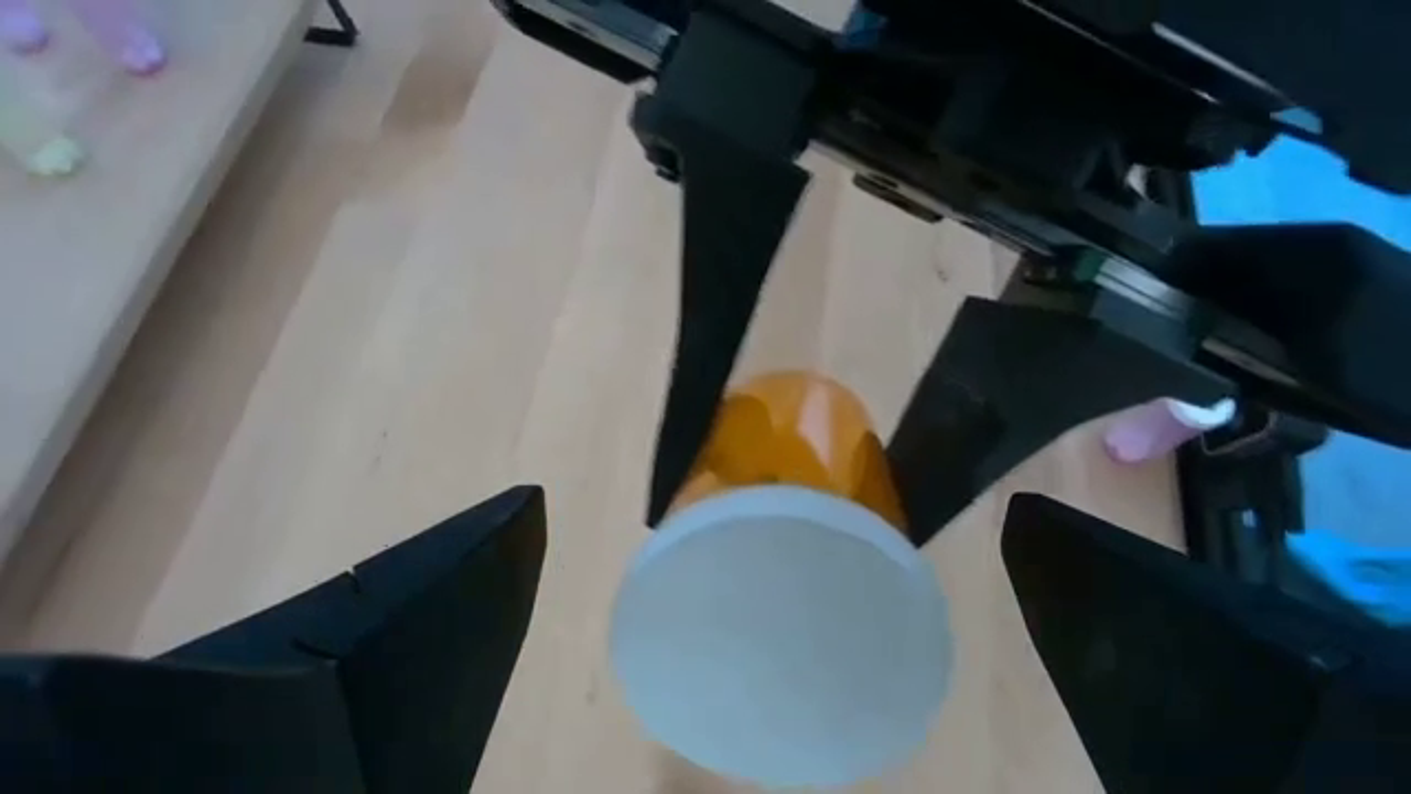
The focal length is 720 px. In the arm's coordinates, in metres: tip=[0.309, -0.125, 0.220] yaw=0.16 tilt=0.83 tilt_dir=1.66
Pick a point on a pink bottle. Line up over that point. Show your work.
Pink bottle: at (1162, 422)
Going straight down, the gripper lands at: (777, 528)
Error right in the image ≈ 0.210 m
Error up in the image ≈ 0.110 m
Image right, in the arm's axes = (cos(yaw), sin(yaw)) = (cos(0.16), sin(0.16)) = (0.987, 0.159)
Image up, in the arm's axes = (-sin(yaw), cos(yaw)) = (-0.159, 0.987)
Move = error right × image right + error up × image up = 0.210 × (0.987, 0.159) + 0.110 × (-0.159, 0.987) = (0.190, 0.142) m
Goal = tip + move = (0.309, -0.125) + (0.190, 0.142) = (0.499, 0.017) m
Distance to move = √(0.190² + 0.142²) = 0.237 m
Lined up to begin with (within 0.02 m)? 0.237 ≥ 0.02, so no
